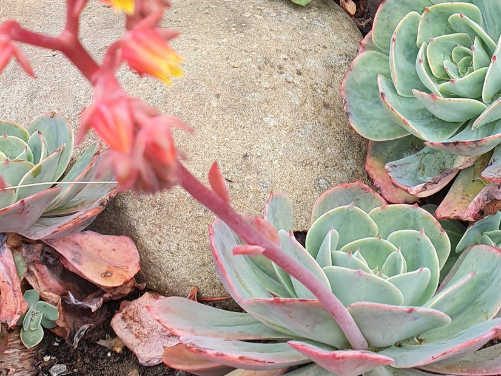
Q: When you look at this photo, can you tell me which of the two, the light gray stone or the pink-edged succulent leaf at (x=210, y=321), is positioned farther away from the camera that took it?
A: The light gray stone
